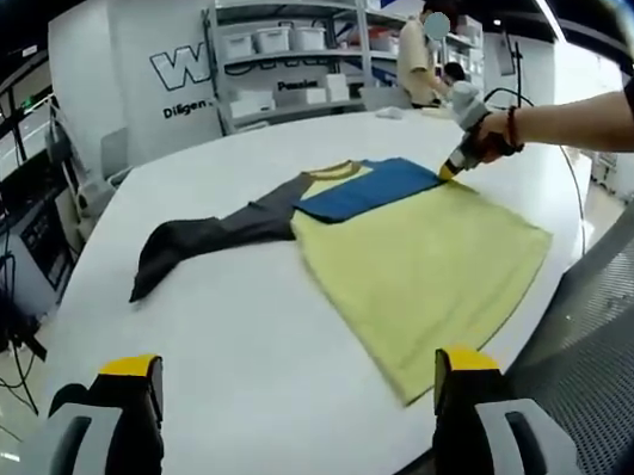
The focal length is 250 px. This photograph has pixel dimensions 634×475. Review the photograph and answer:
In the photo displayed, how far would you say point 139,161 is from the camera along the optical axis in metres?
2.029

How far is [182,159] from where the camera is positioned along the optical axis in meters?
0.801

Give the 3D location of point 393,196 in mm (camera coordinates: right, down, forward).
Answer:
(126, -68, 401)

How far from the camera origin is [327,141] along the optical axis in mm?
740

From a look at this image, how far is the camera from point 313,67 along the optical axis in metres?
2.553

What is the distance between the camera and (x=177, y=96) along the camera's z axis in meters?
1.975

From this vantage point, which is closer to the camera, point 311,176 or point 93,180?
point 311,176

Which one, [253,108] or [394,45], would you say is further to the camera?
[394,45]

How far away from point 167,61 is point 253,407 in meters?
2.836

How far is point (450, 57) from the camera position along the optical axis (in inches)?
106.28

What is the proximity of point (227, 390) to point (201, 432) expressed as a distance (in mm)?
44

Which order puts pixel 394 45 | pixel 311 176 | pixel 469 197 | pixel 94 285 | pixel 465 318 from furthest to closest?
pixel 394 45 > pixel 311 176 > pixel 469 197 > pixel 94 285 > pixel 465 318

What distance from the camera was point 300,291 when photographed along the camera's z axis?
25.4cm

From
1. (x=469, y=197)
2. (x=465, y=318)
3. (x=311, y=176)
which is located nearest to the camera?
(x=465, y=318)

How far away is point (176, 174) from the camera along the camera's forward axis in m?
0.645

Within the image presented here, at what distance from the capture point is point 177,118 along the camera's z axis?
2.086 meters

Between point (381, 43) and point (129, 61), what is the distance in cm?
279.8

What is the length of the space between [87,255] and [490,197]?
30.80 inches

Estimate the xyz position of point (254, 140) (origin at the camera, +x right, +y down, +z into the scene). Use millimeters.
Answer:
(-224, -360, 866)

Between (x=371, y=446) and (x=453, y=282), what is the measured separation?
184mm

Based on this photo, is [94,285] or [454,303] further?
[94,285]

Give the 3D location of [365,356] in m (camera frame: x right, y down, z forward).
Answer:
(0.042, 0.097, 0.190)

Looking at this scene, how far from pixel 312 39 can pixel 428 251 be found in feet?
7.953
